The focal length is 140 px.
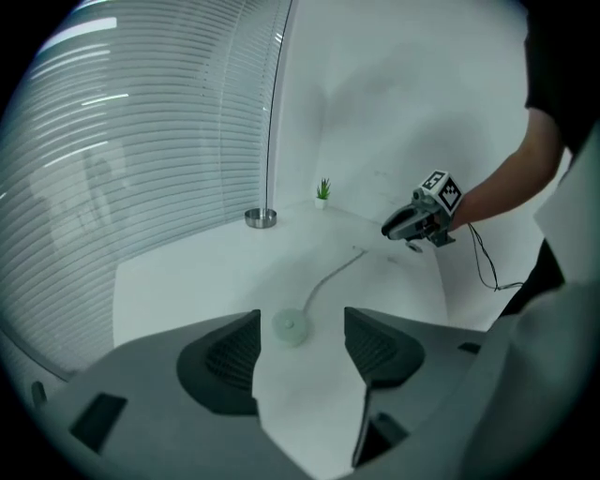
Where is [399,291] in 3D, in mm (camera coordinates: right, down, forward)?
(204, 106, 247)

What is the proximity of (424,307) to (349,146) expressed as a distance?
0.632m

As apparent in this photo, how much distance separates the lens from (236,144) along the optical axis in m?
0.362

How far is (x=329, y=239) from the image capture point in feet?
1.317

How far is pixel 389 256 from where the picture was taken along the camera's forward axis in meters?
0.356

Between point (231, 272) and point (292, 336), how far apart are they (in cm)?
16.4

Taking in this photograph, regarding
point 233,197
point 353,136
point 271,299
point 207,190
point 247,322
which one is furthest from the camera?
point 353,136

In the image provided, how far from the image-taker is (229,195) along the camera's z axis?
0.421 metres

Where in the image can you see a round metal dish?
(261,217)

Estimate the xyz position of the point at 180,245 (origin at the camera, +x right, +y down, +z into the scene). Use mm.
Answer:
(-304, 14, 295)

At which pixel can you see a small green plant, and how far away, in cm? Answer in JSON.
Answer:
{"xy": [323, 190], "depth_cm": 60.0}

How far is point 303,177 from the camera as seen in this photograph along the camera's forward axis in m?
0.613

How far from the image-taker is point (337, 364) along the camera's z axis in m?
0.138

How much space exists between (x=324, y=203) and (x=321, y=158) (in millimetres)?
234

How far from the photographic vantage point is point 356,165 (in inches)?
21.50

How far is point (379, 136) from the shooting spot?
0.448m

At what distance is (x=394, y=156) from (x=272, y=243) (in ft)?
1.823

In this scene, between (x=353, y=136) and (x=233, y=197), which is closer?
(x=233, y=197)

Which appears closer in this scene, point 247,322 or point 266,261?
point 247,322
